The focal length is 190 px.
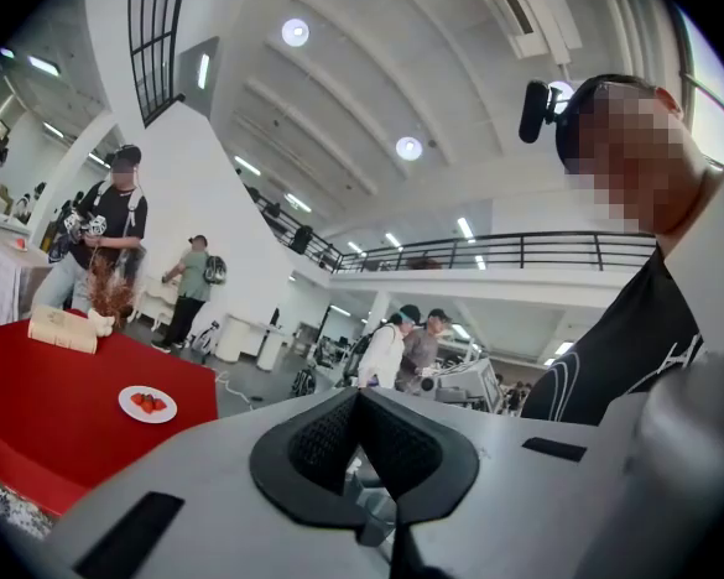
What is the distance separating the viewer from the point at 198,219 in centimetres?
235.5

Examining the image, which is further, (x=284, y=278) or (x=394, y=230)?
(x=394, y=230)

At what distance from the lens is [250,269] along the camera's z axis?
119.54 inches

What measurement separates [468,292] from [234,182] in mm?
4396

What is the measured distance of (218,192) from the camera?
8.408ft

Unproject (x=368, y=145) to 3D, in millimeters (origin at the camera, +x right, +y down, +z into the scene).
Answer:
(205, -4179, 4704)

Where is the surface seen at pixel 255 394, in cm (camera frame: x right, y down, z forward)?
(-133.4, 131.5, 196.8)

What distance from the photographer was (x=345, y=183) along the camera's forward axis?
19.831 ft

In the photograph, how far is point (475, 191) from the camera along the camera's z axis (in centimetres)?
384.5

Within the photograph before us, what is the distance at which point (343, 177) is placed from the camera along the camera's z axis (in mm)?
5846

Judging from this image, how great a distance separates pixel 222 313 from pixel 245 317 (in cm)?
41.5

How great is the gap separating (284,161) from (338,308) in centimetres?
575.1

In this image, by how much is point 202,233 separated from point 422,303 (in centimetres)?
430.4

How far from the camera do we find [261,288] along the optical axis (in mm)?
3203

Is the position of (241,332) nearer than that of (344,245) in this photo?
Yes

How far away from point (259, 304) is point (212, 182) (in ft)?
7.759

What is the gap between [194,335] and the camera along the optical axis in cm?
221.3

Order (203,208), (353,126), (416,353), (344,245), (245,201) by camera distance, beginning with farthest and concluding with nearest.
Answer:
(344,245), (353,126), (245,201), (203,208), (416,353)

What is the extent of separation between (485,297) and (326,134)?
19.375 ft

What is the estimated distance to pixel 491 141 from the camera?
3.296m

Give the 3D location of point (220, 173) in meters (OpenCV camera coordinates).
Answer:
(-2.483, -2.094, 2.561)

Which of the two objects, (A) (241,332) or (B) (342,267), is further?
(B) (342,267)

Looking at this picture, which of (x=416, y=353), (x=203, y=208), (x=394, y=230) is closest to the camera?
(x=416, y=353)
